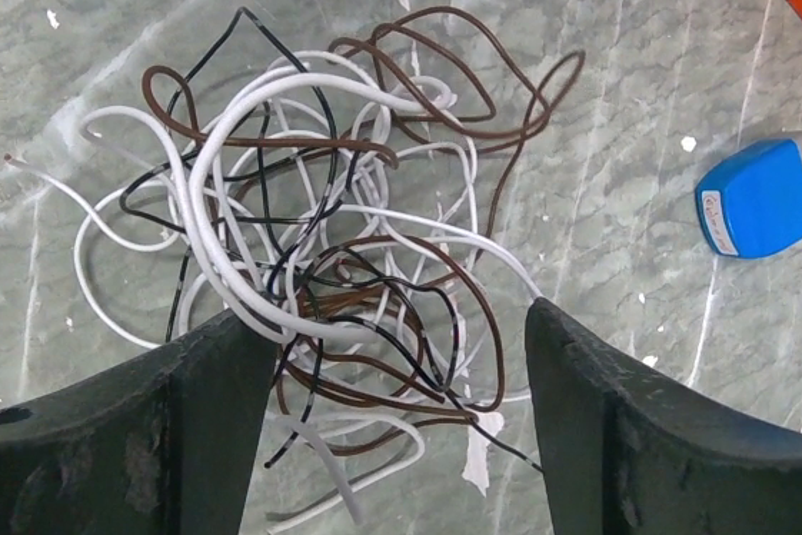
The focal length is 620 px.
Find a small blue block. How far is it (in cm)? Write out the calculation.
Pixel: (761, 193)
Edge pixels: (745, 149), (780, 249)
Apparent size = √((780 - 745)² + (249 - 149)²) = 106 px
Real size ≈ 4.4 cm
Distance = focal length × real size / apparent size = 620 × 4.4 / 106 = 25.7 cm
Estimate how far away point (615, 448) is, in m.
0.080
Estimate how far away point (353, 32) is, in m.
0.210
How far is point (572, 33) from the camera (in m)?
0.239
